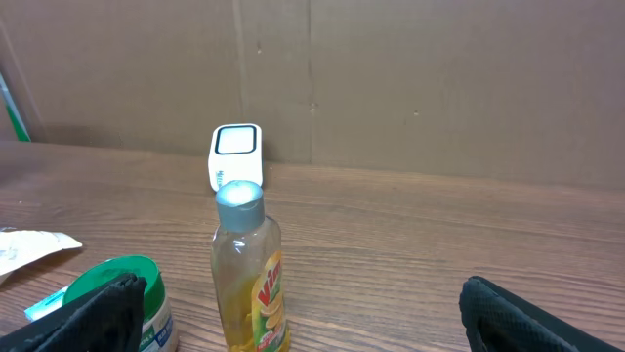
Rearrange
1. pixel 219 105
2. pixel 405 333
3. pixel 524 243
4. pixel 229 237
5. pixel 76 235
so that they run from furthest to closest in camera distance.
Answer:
pixel 219 105 > pixel 76 235 > pixel 524 243 > pixel 405 333 > pixel 229 237

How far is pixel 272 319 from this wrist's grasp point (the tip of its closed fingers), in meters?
0.166

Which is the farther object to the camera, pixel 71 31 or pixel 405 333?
pixel 71 31

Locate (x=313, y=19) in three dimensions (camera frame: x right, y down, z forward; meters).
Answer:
(0.007, -0.267, 0.543)

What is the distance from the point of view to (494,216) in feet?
1.537

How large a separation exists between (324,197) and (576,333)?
18.74 inches

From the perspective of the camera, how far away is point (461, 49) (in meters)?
0.499

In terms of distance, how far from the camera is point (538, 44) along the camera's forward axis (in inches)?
18.46

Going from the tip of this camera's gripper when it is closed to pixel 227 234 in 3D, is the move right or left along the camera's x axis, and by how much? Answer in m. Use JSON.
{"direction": "left", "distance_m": 0.055}

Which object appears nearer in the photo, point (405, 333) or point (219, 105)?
point (405, 333)

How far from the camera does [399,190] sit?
55.3cm

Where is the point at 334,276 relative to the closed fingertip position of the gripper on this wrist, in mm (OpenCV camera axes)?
(29, 82, 270)

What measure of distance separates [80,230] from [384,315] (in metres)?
0.438

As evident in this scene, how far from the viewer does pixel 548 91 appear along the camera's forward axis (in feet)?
1.610

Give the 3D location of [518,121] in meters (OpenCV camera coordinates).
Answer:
(0.346, -0.087, 0.521)

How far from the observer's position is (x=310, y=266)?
0.380m

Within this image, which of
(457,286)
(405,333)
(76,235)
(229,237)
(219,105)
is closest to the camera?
(229,237)

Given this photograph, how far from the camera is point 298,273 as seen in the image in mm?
370

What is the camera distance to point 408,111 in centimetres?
56.3

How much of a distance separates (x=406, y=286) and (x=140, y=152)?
2.222 ft

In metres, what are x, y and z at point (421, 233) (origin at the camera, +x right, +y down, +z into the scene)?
(0.154, 0.081, 0.437)

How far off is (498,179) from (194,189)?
549mm

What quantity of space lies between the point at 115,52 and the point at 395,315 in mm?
750

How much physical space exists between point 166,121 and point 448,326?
682mm

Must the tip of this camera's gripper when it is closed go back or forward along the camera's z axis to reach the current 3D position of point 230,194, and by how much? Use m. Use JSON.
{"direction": "forward", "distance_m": 0.111}

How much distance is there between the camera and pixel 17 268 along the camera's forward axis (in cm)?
36.5
